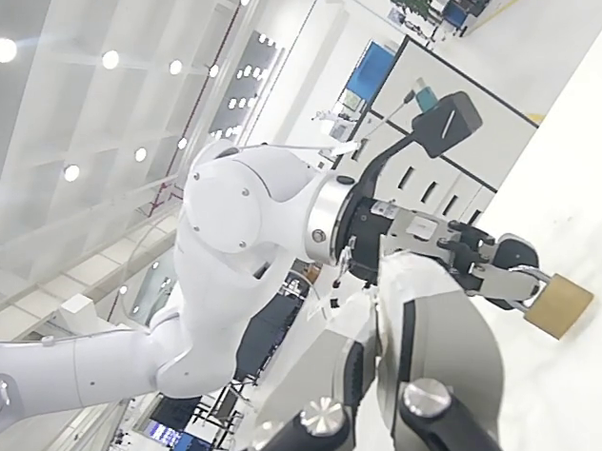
How wide does the padlock measure?
0.035 metres
distance camera the padlock
0.355 metres
